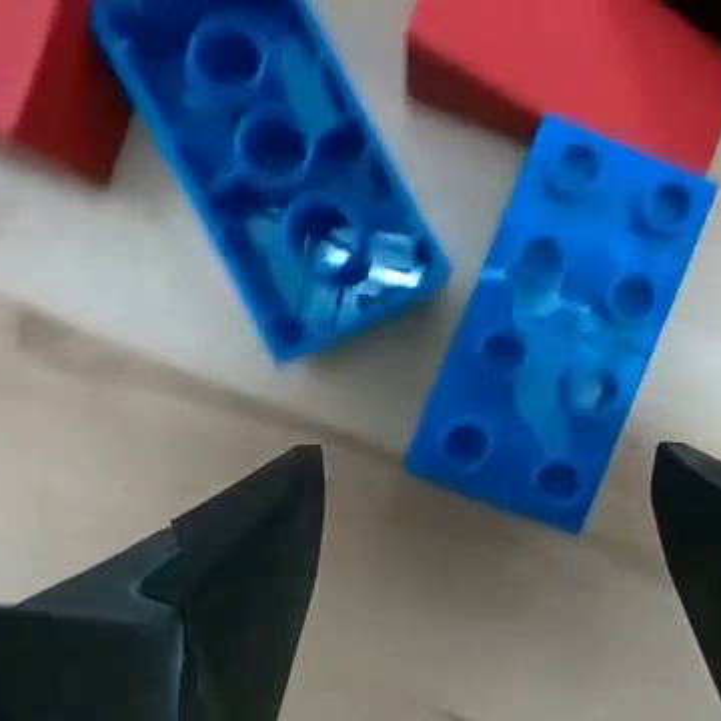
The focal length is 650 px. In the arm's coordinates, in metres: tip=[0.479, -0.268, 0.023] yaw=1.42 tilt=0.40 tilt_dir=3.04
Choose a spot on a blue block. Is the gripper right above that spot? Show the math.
Blue block: at (557, 337)
Going straight down, the gripper lands at: (488, 473)
Gap right in the image ≈ 0.011 m
Gap up in the image ≈ 0.022 m
Image right, in the arm's axes = (cos(yaw), sin(yaw)) = (cos(1.42), sin(1.42)) = (0.150, 0.989)
Image up, in the arm's axes = (-sin(yaw), cos(yaw)) = (-0.989, 0.150)
Move = gap right · image right + gap up · image up = 0.011 · (0.150, 0.989) + 0.022 · (-0.989, 0.150) = (-0.020, 0.014) m
Target = tip + move = (0.479, -0.268) + (-0.020, 0.014) = (0.459, -0.254) m
Length of the move = √((-0.020)² + 0.014²) = 0.024 m
Lined up (within 0.02 m)? 0.024 ≥ 0.02, so no
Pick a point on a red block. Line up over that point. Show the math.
Red block: at (605, 63)
Going straight down, the gripper lands at: (488, 473)
Gap right in the image ≈ 0.020 m
Gap up in the image ≈ 0.070 m
Image right, in the arm's axes = (cos(yaw), sin(yaw)) = (cos(1.42), sin(1.42)) = (0.150, 0.989)
Image up, in the arm's axes = (-sin(yaw), cos(yaw)) = (-0.989, 0.150)
Move = gap right · image right + gap up · image up = 0.020 · (0.150, 0.989) + 0.070 · (-0.989, 0.150) = (-0.066, 0.030) m
Target = tip + move = (0.479, -0.268) + (-0.066, 0.030) = (0.413, -0.238) m
Length of the move = √((-0.066)² + 0.030²) = 0.072 m
Lined up before the move (within 0.02 m)? 0.072 ≥ 0.02, so no
